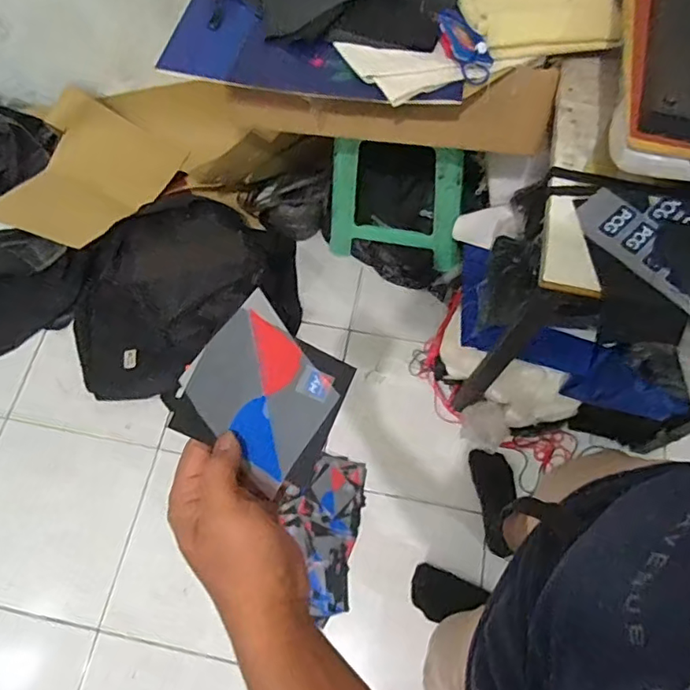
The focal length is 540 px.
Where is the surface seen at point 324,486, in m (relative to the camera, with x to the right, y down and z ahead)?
(-0.047, 0.329, 1.254)

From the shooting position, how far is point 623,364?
1.078 m

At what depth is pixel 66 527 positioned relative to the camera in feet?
4.104

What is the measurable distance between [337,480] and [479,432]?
34.6cm

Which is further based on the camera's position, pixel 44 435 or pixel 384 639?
pixel 44 435

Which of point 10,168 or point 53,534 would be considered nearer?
point 53,534

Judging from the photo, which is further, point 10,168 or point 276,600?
point 10,168

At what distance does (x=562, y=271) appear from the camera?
2.517 feet

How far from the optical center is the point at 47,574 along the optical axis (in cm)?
120.7

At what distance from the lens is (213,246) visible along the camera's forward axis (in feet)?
4.521

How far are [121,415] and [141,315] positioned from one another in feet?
0.830

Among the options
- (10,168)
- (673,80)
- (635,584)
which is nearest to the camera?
(635,584)

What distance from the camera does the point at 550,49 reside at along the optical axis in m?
0.891

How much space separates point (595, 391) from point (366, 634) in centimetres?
70.7

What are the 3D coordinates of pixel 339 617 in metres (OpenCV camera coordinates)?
(-0.013, 0.584, 1.154)

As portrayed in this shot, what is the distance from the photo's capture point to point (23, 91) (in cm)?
156.9

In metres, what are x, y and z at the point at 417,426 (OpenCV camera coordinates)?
(0.181, 0.203, 1.341)

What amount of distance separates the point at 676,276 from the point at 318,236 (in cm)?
92.9

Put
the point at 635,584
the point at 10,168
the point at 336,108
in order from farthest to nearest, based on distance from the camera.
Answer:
the point at 10,168
the point at 336,108
the point at 635,584

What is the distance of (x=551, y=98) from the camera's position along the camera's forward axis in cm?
91.3

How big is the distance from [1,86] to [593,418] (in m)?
1.838

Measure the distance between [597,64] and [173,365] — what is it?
1093 millimetres

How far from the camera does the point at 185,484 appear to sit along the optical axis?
327 mm
